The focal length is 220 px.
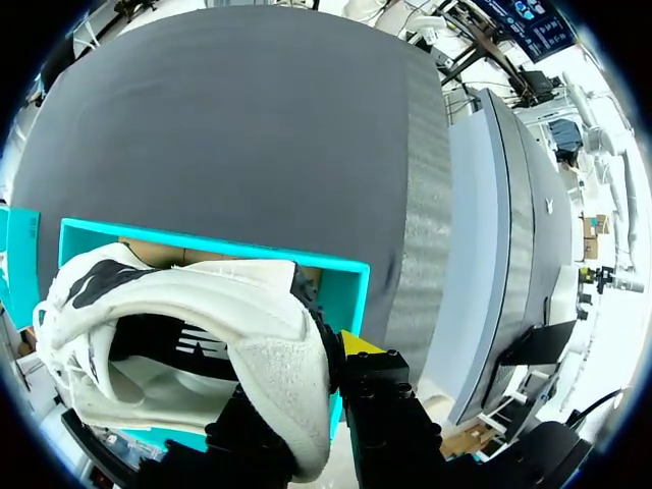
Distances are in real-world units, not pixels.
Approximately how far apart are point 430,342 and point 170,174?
57.3cm

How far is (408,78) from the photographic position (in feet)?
1.206

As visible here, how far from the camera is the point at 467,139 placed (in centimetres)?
63.6

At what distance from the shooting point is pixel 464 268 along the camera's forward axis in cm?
64.1

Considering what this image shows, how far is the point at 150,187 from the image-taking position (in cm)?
25.2

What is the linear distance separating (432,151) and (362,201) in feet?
0.704

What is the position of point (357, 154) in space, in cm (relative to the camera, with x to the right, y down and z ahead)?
(5.5, -16.0, 33.5)

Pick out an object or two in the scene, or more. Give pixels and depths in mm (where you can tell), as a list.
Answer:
- heel collar [270,372]: 63 mm
- box [346,273]

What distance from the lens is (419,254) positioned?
0.368 m

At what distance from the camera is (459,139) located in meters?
0.673

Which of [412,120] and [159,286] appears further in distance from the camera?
[412,120]

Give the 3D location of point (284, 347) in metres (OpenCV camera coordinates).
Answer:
(-0.014, 0.035, 0.070)

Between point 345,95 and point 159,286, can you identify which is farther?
point 345,95

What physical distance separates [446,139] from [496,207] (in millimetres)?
330

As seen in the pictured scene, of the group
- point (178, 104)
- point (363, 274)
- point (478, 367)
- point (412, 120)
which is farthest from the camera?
point (478, 367)

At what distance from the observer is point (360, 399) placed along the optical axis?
0.214ft

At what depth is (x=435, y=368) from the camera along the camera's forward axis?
2.169 feet

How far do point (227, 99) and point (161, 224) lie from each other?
0.780ft
